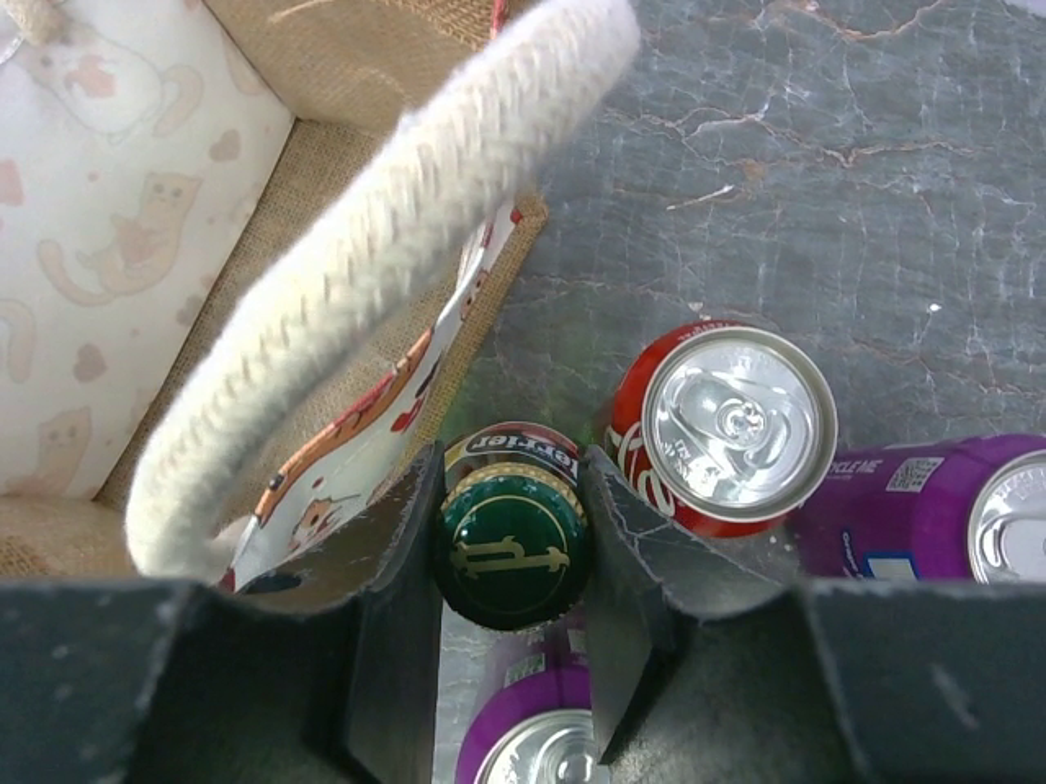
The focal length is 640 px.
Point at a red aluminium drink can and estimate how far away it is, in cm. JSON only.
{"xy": [724, 420], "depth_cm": 17.5}
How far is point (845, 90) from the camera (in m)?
0.308
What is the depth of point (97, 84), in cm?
20.9
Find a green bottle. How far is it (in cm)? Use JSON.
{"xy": [514, 539], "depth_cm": 11.0}
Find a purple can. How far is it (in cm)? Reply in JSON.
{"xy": [950, 510], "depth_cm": 17.6}
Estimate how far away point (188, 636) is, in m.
0.033
